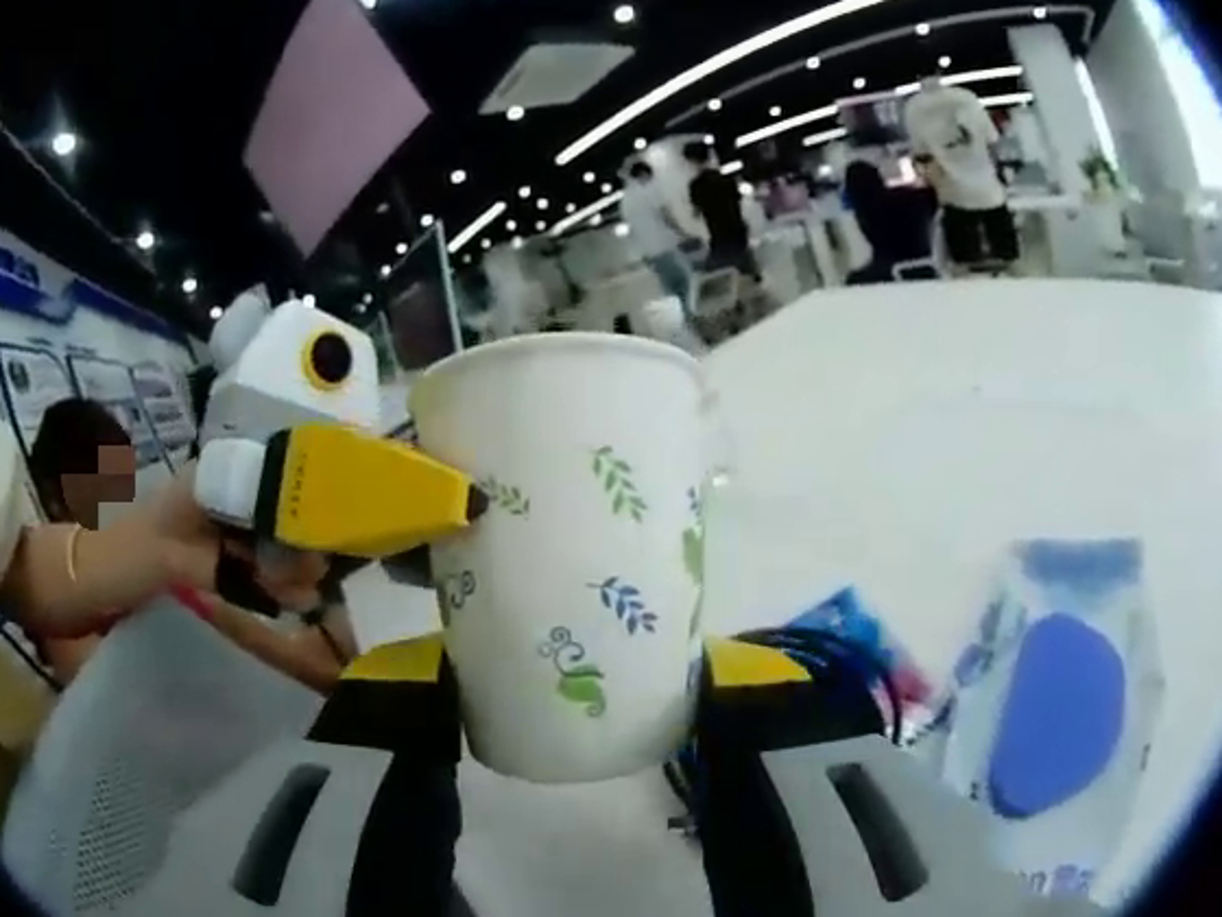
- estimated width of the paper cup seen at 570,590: 2 inches
